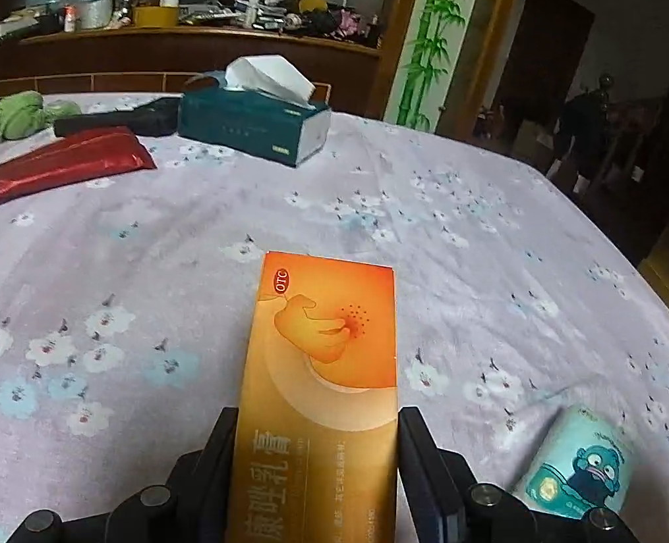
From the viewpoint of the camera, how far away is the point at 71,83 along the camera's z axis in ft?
2.619

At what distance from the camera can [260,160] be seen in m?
0.392

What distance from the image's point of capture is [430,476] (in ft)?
0.272

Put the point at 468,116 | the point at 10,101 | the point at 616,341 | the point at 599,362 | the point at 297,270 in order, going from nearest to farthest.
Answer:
the point at 297,270 < the point at 599,362 < the point at 616,341 < the point at 10,101 < the point at 468,116

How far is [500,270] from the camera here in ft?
1.054

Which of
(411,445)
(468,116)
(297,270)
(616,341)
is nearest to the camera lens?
(411,445)

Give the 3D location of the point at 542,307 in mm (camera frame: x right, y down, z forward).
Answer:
(165, 25, 291)

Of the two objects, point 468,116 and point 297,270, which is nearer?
point 297,270

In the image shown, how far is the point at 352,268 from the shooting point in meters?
0.140

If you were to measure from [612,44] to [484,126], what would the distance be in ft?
7.424

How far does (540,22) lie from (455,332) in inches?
200.13

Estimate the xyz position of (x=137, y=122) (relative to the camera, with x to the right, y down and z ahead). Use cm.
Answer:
(-21.4, -17.0, 39.1)

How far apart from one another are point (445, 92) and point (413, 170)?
0.793 metres

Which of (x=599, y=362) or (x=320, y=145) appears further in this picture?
(x=320, y=145)

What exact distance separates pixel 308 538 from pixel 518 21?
5108 millimetres

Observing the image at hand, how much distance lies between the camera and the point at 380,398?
0.113 metres

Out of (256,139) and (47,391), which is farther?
(256,139)

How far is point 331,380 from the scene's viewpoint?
0.113m

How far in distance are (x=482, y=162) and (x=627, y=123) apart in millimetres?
2916

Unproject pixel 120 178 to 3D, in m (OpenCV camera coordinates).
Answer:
(-0.186, -0.086, 0.316)

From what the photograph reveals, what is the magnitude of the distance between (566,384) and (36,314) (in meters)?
0.323

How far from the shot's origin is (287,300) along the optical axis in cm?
12.7

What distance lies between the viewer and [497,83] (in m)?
4.123
